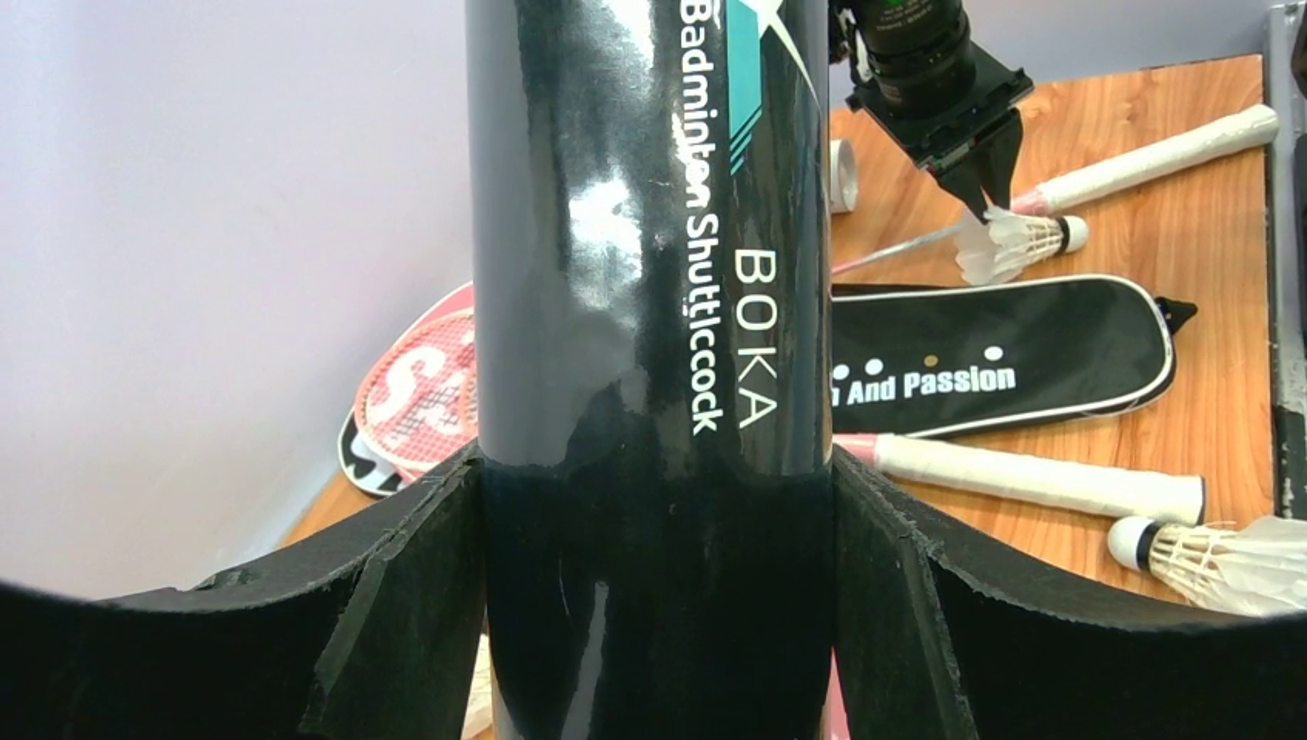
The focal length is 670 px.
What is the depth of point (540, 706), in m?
0.106
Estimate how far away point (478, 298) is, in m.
0.112
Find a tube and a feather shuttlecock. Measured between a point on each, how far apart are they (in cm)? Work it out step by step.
Tube: at (651, 270), depth ≈ 9.7 cm
Feather shuttlecock: at (1005, 242), depth ≈ 47.2 cm
Offset across the image ≈ 25.7 cm
Depth offset = 47.2 - 9.7 = 37.5 cm
Distance = sqrt(offset across the image^2 + depth offset^2) = sqrt(25.7^2 + 37.5^2) = 45.5 cm
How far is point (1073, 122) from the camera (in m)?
0.593
